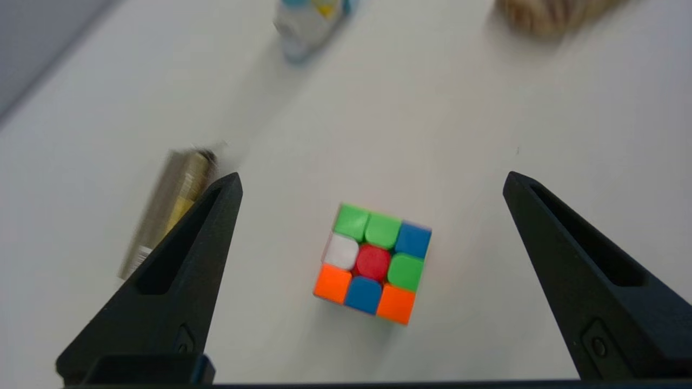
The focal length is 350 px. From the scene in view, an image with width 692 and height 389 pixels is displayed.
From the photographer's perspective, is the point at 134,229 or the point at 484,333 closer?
the point at 484,333

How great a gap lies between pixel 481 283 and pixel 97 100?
1.178 feet

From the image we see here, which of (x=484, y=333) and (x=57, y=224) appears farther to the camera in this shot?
(x=57, y=224)

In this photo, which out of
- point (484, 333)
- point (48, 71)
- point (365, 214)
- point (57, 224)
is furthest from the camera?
point (48, 71)

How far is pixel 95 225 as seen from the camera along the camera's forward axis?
281mm

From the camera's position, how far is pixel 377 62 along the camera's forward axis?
11.66 inches

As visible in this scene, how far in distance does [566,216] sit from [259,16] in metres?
0.32

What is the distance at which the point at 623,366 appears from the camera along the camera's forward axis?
6.8cm

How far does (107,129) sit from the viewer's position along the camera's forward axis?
30.2cm

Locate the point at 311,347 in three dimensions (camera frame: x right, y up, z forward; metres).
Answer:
(-0.028, -0.104, 0.244)

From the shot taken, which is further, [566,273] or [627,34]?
[627,34]

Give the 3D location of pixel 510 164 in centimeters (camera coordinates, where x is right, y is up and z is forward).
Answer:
(12.1, 2.7, 26.5)

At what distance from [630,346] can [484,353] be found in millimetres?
188

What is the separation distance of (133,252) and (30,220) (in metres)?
0.12

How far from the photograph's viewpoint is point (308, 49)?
0.982 feet

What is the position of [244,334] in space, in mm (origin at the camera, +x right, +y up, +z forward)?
(-77, -98, 250)

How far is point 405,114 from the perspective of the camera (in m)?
0.28

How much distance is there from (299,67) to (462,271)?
21.4 cm

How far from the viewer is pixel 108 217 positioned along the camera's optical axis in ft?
0.92

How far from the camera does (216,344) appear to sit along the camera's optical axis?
25.0cm

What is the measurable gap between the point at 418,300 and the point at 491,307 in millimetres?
51

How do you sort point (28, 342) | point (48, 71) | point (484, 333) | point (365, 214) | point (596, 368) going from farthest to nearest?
point (48, 71) → point (28, 342) → point (484, 333) → point (365, 214) → point (596, 368)

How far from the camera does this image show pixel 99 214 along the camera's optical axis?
28.3 cm
